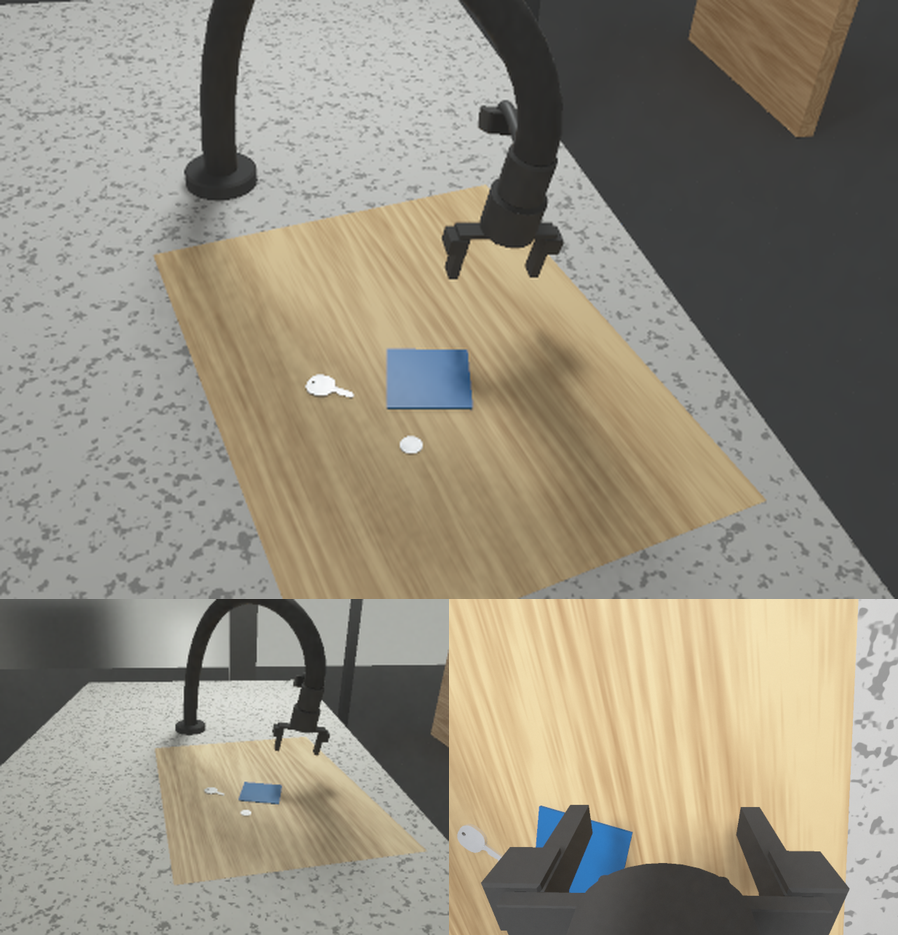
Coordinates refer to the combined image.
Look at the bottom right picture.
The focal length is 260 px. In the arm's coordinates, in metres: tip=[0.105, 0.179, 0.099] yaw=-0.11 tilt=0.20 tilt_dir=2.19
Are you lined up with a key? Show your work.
Key: at (476, 840)
Where the gripper would land: (675, 783)
Error right in the picture ≈ -0.188 m
Error up in the picture ≈ -0.067 m
Picture right, in the arm's axes = (cos(yaw), sin(yaw)) = (cos(-0.11), sin(-0.11)) = (0.994, -0.110)
Picture up, in the arm's axes = (-sin(yaw), cos(yaw)) = (0.110, 0.994)
Move = error right · picture right + error up · picture up = -0.188 · (0.994, -0.110) + (-0.067) · (0.110, 0.994) = (-0.194, -0.046) m
New position = tip + move = (0.105, 0.179) + (-0.194, -0.046) = (-0.089, 0.133) m
Distance to move = √((-0.194)² + (-0.046)²) = 0.199 m
Lined up (within 0.02 m)? 0.199 ≥ 0.02, so no
